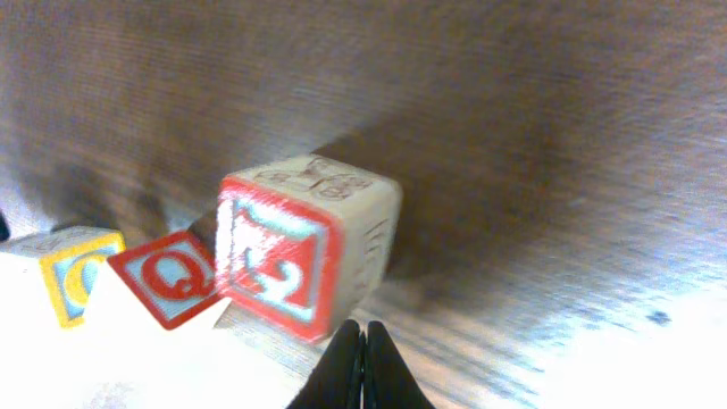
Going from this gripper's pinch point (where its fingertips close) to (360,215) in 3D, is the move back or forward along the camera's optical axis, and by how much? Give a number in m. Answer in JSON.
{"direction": "back", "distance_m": 0.018}

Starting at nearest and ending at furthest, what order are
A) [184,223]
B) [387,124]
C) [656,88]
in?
[656,88]
[387,124]
[184,223]

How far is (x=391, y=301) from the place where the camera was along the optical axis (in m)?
0.103

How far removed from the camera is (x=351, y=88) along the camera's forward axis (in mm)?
92

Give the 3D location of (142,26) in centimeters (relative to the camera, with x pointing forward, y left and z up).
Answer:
(11.8, 7.0, 5.7)

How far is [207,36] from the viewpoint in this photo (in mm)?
108

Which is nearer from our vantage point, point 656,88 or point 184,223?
point 656,88

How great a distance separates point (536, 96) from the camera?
75mm

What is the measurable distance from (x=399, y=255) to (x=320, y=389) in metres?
0.044

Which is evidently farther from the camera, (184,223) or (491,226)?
(184,223)

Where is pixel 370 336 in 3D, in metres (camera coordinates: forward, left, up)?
(0.081, -0.002, -0.030)

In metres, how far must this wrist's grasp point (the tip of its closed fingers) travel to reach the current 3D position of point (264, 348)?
0.053

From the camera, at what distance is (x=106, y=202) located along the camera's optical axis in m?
0.151

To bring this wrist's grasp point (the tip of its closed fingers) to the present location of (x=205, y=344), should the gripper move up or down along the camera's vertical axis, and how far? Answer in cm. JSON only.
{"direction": "down", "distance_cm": 2.2}

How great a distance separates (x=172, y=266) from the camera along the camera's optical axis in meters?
0.119

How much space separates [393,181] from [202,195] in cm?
7.0

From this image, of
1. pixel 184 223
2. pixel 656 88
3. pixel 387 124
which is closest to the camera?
pixel 656 88

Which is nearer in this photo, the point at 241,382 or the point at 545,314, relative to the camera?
the point at 545,314

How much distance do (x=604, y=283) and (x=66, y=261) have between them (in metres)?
0.169

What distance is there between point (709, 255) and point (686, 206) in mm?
10

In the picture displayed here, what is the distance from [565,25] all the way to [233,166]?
94 millimetres

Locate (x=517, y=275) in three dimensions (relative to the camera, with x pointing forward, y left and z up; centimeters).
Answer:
(8.6, -3.7, -1.7)

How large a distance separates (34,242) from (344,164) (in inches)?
5.22

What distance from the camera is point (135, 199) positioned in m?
0.142

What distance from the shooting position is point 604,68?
0.069 metres

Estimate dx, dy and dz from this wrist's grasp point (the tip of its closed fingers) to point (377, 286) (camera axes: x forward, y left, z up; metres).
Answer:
(0.008, -0.005, 0.011)

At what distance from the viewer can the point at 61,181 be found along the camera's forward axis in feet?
0.533
